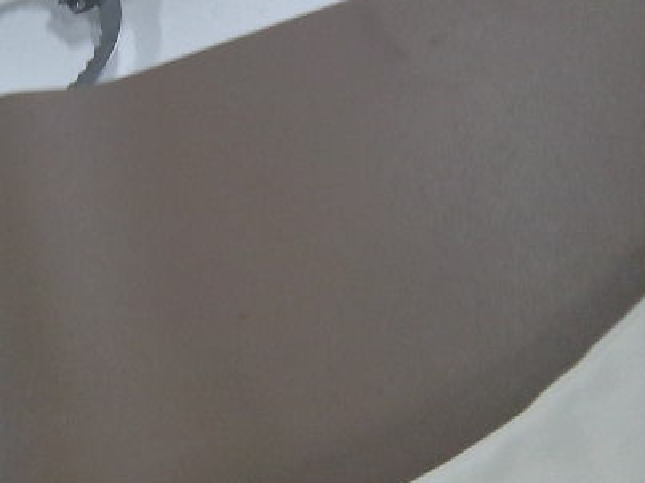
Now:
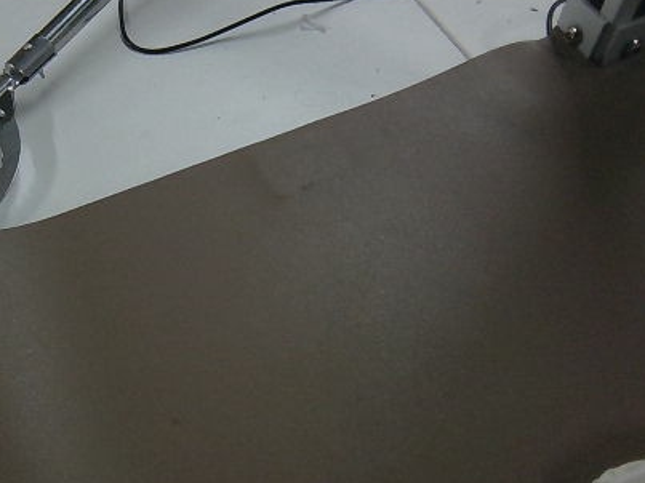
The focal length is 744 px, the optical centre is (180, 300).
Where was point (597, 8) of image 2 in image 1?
out of view
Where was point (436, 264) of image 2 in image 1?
[601, 137]
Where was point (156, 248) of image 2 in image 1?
[242, 112]
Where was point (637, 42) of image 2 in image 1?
out of view
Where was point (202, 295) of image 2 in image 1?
[291, 166]
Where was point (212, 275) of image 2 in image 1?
[305, 144]
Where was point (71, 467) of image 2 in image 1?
[115, 353]
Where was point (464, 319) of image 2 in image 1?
[635, 206]
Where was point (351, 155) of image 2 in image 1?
[499, 3]
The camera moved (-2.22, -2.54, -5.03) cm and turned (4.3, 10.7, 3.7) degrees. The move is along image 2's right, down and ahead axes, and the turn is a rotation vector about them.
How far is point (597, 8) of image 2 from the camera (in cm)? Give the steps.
Same point in image 1: out of view, so can't triangulate
Depth ≈ 33.7 cm
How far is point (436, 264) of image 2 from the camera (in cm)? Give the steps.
Same point in image 1: (601, 137)
Lens distortion: small
With the camera's turn undone = (601, 137) rotated by (-4.3, -10.7, -3.7) degrees = (421, 185)
Parallax in y = 185 - 264 = -79 px
Pixels from centre = 185 - 300 = -115 px
Depth = (focal length * move down - pixels from centre * move ahead) / parallax = (744 * (-2.54) - (-115) * (-5.03)) / (-79) = (-1889.76 - 578.45) / (-79) = -2468.21 / (-79) = 31.2 cm
